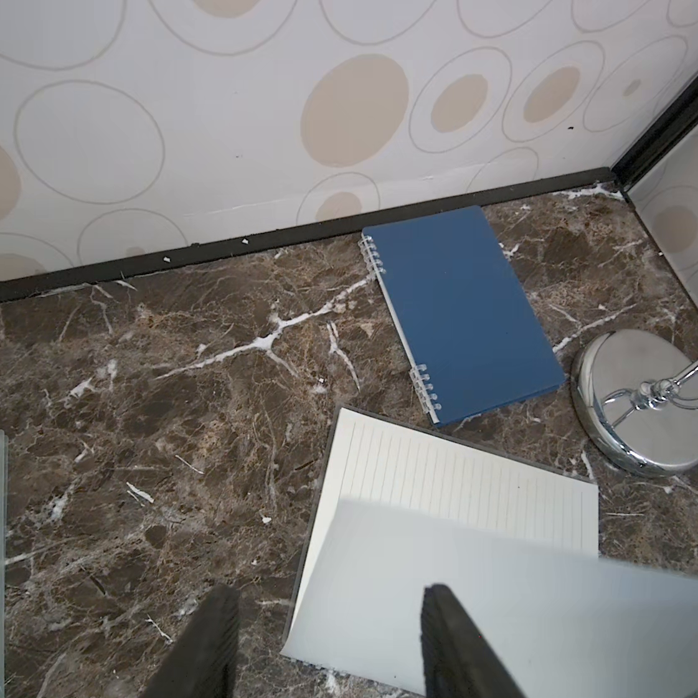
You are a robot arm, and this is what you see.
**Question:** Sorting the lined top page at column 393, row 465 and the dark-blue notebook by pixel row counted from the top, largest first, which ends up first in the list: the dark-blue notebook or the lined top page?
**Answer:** the lined top page

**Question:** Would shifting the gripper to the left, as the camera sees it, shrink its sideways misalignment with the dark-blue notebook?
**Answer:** no

